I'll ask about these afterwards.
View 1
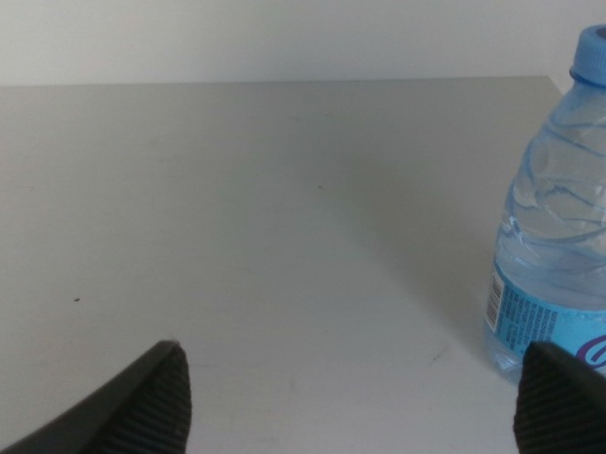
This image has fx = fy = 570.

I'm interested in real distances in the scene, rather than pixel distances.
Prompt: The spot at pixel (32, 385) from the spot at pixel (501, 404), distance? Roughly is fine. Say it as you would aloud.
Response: Twenty-three centimetres.

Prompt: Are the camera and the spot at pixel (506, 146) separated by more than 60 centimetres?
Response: No.

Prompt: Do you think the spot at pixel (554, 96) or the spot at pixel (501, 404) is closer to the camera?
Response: The spot at pixel (501, 404).

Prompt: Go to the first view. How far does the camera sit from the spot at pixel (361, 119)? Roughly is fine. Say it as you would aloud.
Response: Fifty-four centimetres.

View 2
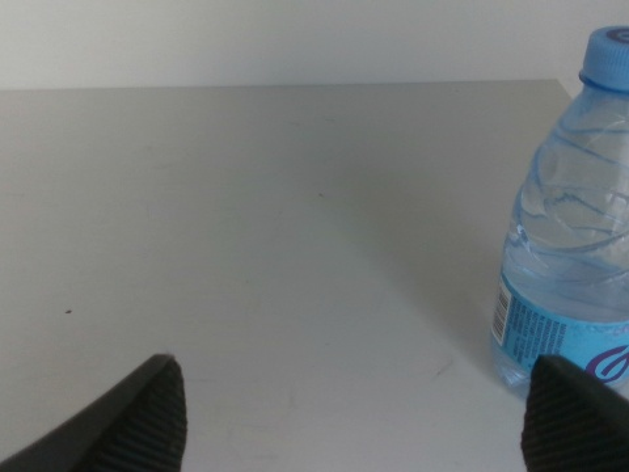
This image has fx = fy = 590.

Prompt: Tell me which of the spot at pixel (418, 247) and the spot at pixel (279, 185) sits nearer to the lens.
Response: The spot at pixel (418, 247).

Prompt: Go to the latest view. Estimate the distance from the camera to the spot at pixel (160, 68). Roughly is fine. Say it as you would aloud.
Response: Sixty-two centimetres.

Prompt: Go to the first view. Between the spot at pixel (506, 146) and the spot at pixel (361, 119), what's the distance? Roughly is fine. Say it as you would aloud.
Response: Fourteen centimetres.

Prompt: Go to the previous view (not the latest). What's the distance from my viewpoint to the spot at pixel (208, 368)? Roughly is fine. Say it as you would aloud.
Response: Thirty centimetres.

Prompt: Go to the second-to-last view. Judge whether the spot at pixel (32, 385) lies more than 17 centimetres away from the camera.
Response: Yes.

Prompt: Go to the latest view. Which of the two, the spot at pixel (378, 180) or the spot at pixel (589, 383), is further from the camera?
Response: The spot at pixel (378, 180).

